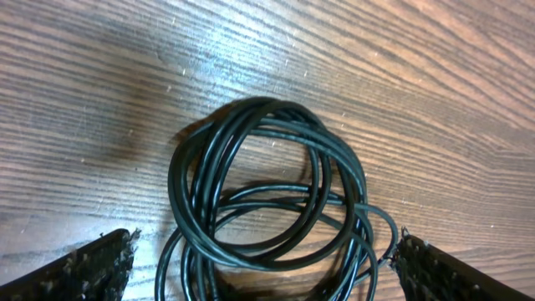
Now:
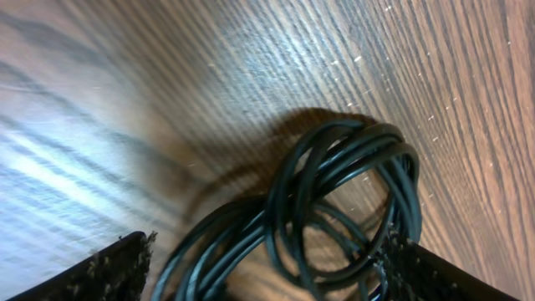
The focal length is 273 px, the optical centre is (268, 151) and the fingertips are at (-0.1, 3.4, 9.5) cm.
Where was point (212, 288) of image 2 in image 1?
[215, 298]
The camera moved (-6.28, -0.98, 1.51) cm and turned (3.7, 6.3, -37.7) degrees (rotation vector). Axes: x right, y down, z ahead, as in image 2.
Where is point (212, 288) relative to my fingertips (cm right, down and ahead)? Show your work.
In image 1: (215, 298)
Lens distortion: small
Without the rotation = (215, 298) rotated by (-3.7, -6.3, 37.7) degrees = (91, 249)
Disparity in x = 91 - 212 = -121 px
Pixels from centre = 91 - 268 = -177 px
Depth = (focal length * move right - pixels from centre * move ahead) / disparity = (273 * (-6.28) - (-177) * 1.51) / (-121) = (-1714.44 - (-267.27)) / (-121) = -1447.17 / (-121) = 12.0 cm
Right of the camera = (x - centre x) * depth / focal length = (212 - 268) * 12.0 / 273 = -2.5 cm
Down from the camera = (y - centre y) * depth / focal length = (288 - 151) * 12.0 / 273 = 6.0 cm
Offset = (right, down, depth) - fingertips = (-2.5, 6.0, 12.0) - (-0.1, 3.4, 9.5) = (-2.4, 2.6, 2.5) cm
Between the fingers? no
